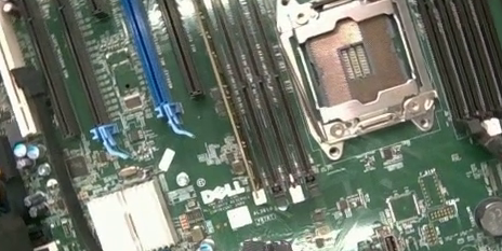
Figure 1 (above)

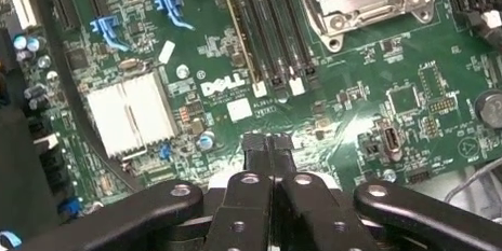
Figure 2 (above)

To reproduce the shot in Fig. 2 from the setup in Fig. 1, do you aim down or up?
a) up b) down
b) down
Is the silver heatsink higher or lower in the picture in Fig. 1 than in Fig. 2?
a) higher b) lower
b) lower
